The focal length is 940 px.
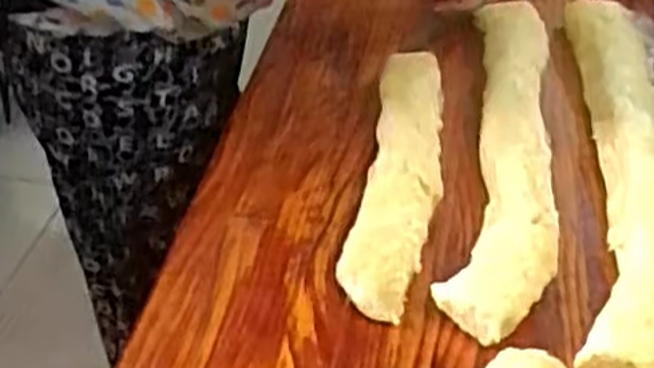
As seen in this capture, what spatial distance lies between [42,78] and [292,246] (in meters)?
0.35

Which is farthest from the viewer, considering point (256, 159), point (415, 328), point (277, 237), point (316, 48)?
point (316, 48)

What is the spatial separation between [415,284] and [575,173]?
0.914ft

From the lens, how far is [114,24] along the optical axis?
3.202 feet

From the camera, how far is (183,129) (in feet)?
3.63

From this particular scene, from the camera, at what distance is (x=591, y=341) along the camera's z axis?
0.76 meters

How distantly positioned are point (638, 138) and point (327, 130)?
0.34 meters

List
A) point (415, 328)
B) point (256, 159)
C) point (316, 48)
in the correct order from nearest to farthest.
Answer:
point (415, 328) < point (256, 159) < point (316, 48)

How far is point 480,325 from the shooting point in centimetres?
77.7

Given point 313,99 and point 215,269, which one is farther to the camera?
point 313,99

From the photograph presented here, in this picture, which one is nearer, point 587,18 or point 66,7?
point 66,7

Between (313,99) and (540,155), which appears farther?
(313,99)

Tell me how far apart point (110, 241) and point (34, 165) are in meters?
1.06

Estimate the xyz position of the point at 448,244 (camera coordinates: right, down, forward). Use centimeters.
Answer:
(11.5, 5.7, 88.4)

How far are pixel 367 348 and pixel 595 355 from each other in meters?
0.19

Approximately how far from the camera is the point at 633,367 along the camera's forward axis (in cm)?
74.3

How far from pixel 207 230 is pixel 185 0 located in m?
0.24

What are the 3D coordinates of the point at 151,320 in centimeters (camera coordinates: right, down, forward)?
(-14.5, 11.3, 79.3)

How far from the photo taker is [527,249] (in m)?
0.83

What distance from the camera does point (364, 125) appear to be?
1.03 meters

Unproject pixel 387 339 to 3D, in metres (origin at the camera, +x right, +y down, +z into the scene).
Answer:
(0.051, 0.131, 0.795)

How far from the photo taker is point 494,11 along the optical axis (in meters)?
1.23

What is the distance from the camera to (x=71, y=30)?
99.3 centimetres
